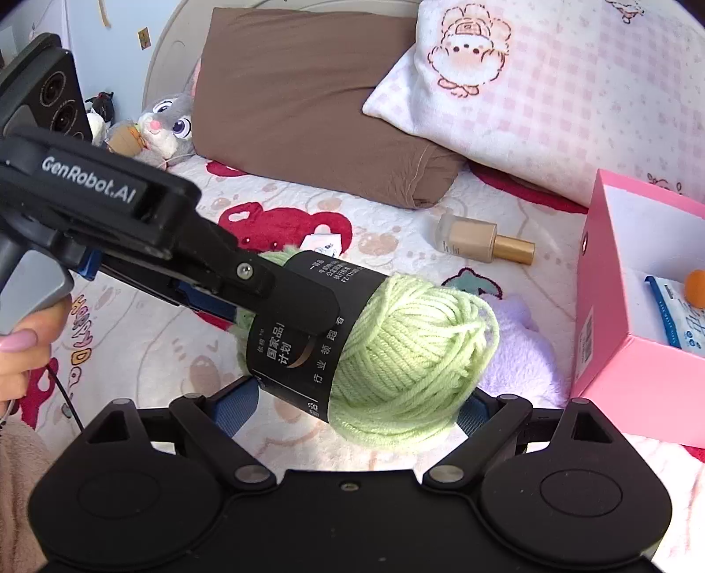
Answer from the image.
the spot at [273, 117] distance from lens (centimetres):
48
the spot at [87, 361] observed depth (centimetres):
33
the spot at [87, 361] distance from the spot at [261, 74] (centimetres):
55
the spot at [261, 74] distance from viewpoint (centimetres):
47
